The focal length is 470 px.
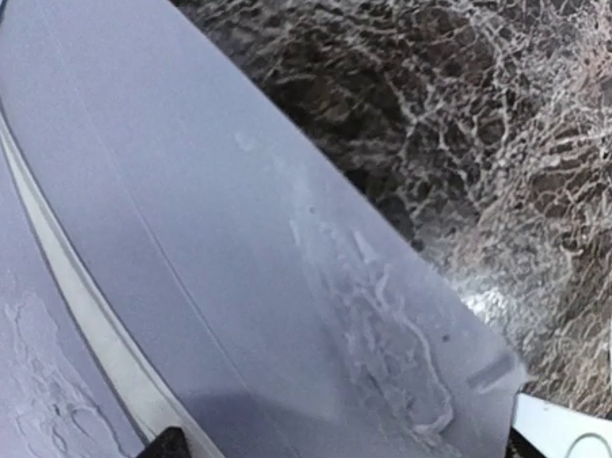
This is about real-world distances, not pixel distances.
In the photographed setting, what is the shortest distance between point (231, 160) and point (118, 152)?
2.3cm

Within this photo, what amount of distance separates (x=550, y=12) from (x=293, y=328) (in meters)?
0.101

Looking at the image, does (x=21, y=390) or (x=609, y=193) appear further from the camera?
(x=609, y=193)

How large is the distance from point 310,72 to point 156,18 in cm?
3.4

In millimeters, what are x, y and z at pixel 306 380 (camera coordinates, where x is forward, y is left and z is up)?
(89, 0, -30)

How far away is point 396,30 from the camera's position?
9.5 centimetres

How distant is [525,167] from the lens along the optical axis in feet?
0.346

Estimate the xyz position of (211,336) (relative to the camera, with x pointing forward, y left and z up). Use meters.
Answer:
(0.088, 0.018, -0.021)

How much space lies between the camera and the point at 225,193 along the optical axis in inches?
3.49

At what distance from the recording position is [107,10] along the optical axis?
0.272ft

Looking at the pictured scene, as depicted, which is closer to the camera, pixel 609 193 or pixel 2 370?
pixel 2 370

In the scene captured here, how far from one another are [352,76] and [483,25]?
0.037m

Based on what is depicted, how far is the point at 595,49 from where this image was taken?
10.5 cm

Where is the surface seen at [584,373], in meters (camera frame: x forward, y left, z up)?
(0.119, -0.083, -0.045)

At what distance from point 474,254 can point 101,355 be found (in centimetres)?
8.6

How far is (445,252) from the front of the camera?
4.11 inches

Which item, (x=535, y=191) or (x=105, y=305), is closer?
(x=105, y=305)

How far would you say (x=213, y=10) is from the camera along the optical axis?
0.289 feet

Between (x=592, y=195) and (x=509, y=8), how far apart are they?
0.055 m

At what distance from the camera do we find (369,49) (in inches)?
3.74

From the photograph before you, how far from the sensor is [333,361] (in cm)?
8.9
